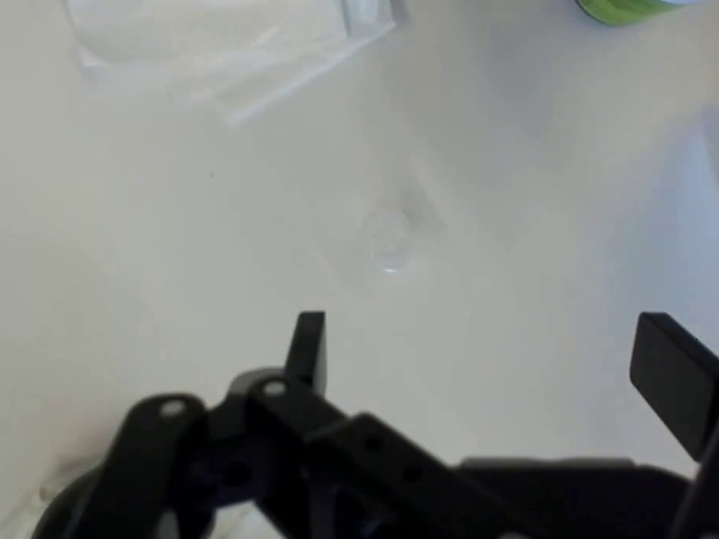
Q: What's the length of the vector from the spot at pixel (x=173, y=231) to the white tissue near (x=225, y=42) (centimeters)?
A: My estimate is 9.3 centimetres.
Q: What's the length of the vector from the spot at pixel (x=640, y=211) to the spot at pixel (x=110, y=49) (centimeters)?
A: My estimate is 25.8 centimetres.
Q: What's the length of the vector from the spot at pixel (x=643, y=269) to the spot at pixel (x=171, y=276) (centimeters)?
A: My estimate is 23.8 centimetres.
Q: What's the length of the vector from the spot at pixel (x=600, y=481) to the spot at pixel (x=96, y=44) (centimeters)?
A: My estimate is 25.9 centimetres.
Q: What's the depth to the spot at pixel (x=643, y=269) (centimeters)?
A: 28.7 centimetres.
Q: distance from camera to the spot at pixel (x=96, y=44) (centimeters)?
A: 25.2 centimetres, roughly.
